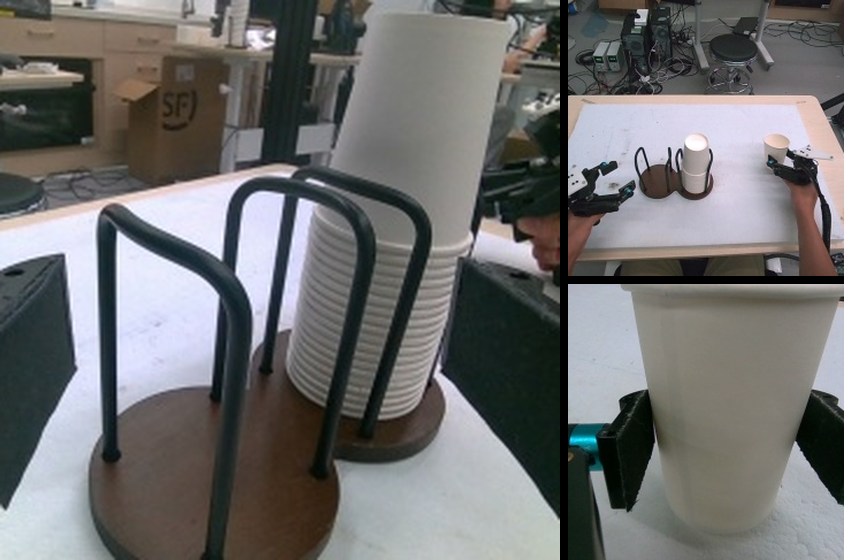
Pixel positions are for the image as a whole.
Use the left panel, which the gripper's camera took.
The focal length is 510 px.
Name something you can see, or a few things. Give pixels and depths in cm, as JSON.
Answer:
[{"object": "cup rack", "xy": [216, 491], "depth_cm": 16.1}]

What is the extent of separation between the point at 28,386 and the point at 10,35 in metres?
2.796

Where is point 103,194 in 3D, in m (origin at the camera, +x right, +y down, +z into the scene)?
(-0.906, -0.438, 2.507)

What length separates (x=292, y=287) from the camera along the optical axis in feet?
1.354

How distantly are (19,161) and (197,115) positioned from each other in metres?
0.983

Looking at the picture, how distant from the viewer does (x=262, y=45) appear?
240.2 cm

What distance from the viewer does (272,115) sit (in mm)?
1556

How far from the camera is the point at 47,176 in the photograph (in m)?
2.654

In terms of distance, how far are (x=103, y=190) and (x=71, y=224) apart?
88.79 inches

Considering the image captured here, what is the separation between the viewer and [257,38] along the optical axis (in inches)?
94.94

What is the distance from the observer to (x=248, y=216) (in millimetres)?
560

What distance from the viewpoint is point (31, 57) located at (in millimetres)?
2387

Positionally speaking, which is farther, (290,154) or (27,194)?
(290,154)

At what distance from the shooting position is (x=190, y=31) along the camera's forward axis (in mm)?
2455

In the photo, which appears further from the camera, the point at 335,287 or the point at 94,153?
the point at 94,153

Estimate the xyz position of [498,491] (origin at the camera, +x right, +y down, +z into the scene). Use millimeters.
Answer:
(101, 99, 252)

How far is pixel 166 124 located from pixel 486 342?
272.1cm

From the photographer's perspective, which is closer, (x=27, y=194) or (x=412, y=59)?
(x=412, y=59)
